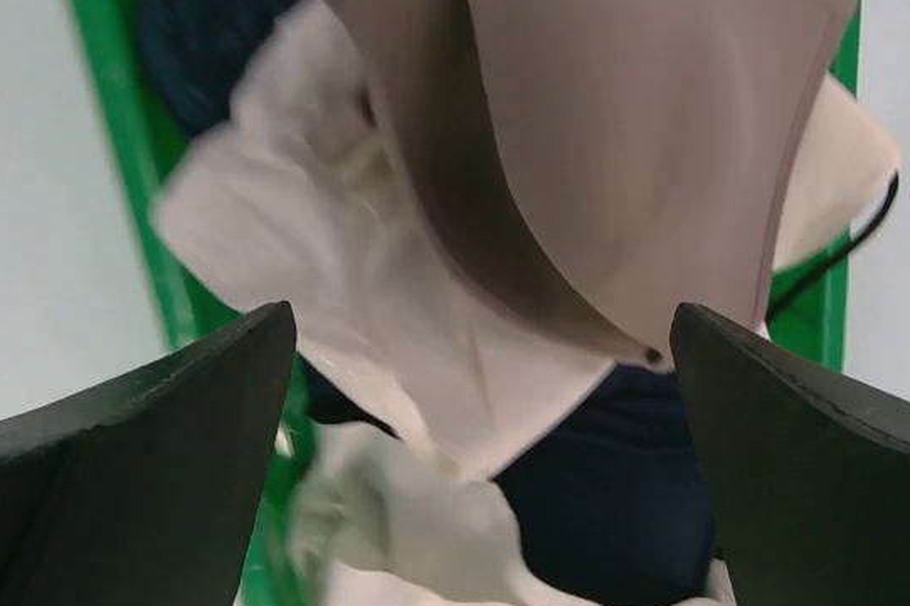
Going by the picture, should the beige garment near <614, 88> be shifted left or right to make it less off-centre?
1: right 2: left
2

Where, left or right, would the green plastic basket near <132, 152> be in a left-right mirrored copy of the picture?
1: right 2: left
1

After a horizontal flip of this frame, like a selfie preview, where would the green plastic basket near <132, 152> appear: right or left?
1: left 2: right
2

